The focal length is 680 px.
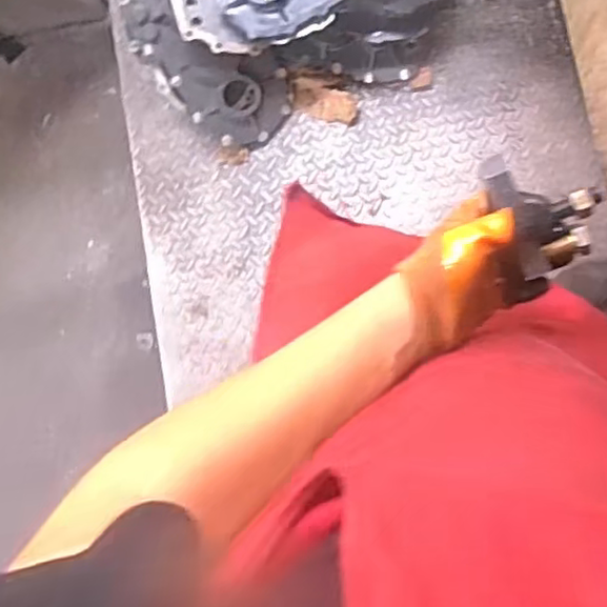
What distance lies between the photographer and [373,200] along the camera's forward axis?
4.764 ft

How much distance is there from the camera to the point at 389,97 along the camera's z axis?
1420 mm

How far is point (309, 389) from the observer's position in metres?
0.454

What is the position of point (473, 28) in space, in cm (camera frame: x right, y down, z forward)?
(36.4, -58.9, 135.1)

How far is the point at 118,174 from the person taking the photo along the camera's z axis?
1.987m

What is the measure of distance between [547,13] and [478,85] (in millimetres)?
215

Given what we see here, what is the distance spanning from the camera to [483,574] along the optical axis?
26.5 centimetres

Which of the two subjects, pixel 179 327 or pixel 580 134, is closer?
pixel 580 134

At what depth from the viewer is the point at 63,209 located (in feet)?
6.613

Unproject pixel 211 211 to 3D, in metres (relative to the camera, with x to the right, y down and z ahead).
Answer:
(-0.189, -0.211, 1.541)

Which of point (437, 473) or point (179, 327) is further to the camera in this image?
point (179, 327)

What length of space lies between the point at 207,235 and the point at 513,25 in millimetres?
806

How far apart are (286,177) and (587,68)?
2.210 ft

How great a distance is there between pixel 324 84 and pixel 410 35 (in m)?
0.215

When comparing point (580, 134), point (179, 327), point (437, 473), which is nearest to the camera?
point (437, 473)

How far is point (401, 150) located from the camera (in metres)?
1.435

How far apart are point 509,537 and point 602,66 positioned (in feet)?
3.196

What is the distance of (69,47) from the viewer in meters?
1.846

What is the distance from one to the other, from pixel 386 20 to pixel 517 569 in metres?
1.280

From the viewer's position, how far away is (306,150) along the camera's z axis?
1.479 meters

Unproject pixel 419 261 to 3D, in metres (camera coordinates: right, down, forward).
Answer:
(0.086, -0.032, 0.494)

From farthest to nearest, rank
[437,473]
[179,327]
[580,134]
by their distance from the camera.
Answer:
[179,327] → [580,134] → [437,473]
